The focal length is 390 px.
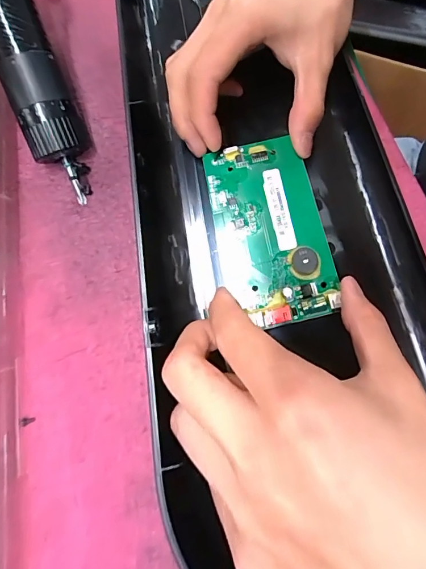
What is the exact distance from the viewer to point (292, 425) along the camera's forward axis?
0.14 meters

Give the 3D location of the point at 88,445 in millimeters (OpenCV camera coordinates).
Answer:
(-58, 70, 233)

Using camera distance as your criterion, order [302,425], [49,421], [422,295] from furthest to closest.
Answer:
[49,421] → [422,295] → [302,425]

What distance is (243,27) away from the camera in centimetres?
17.8

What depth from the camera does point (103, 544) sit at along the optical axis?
227 mm

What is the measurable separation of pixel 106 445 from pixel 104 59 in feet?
0.79

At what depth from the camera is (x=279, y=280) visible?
21.8cm

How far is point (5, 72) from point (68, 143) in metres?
0.06

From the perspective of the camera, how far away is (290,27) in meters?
0.18

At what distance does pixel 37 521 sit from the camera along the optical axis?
230 millimetres

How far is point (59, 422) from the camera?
23.5cm

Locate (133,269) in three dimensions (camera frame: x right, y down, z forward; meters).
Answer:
(-0.044, -0.013, 0.240)

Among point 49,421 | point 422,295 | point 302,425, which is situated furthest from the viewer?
point 49,421

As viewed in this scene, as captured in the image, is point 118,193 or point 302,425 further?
point 118,193

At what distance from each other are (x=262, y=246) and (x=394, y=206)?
8.3 cm

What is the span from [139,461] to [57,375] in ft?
0.20

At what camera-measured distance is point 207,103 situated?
0.669 ft

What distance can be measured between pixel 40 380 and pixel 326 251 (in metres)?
0.17

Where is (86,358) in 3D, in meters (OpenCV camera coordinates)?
(-0.065, 0.032, 0.237)

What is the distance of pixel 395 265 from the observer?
0.22 metres

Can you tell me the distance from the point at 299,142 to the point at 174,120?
0.08 meters

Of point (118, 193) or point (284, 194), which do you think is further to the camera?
point (118, 193)
